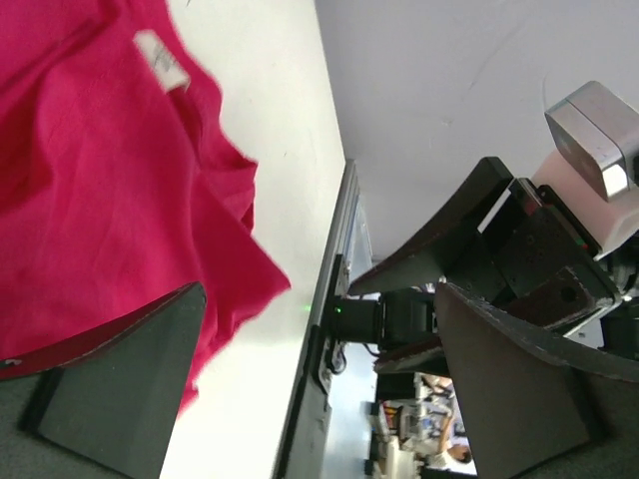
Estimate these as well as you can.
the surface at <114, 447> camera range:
8.6 centimeters
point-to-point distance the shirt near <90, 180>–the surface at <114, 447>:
11.5 centimeters
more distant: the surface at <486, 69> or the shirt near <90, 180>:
The surface at <486, 69>
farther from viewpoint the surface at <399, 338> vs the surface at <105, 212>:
The surface at <399, 338>
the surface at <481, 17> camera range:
51.5 centimeters
